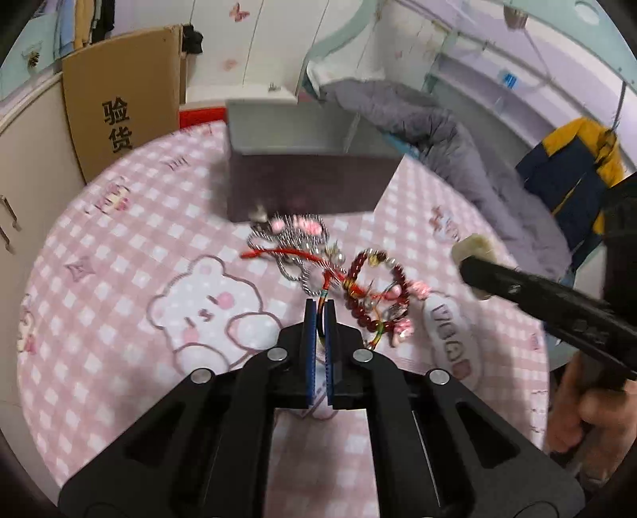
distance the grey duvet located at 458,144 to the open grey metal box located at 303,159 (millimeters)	980
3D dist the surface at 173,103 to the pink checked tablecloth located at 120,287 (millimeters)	832
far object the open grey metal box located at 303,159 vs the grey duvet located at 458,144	grey duvet
